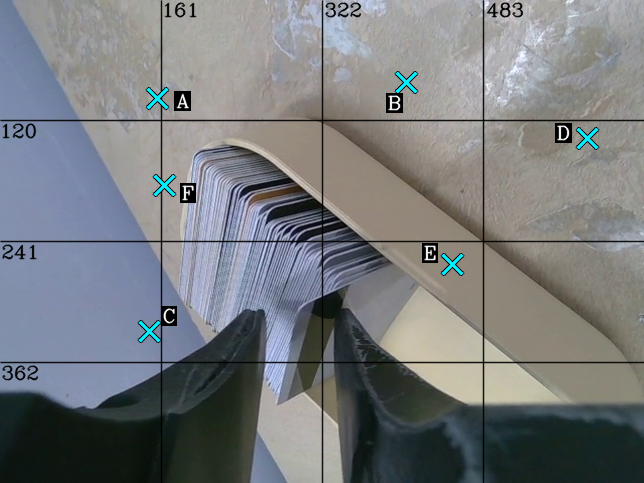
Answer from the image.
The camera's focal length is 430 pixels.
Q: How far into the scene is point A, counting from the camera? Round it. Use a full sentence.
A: The image puts point A at a depth of 24 cm.
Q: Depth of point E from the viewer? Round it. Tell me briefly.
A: The camera depth at point E is 13 cm.
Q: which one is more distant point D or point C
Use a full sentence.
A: Of point D and point C, the camera is farther from point C.
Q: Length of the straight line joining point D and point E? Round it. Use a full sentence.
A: The direct distance between point D and point E works out to 5 cm.
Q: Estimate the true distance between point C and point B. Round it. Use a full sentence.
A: The direct distance between point C and point B works out to 30 cm.
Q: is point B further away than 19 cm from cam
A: no
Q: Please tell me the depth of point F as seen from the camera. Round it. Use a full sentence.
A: The z-distance from the camera to point F is 27 cm.
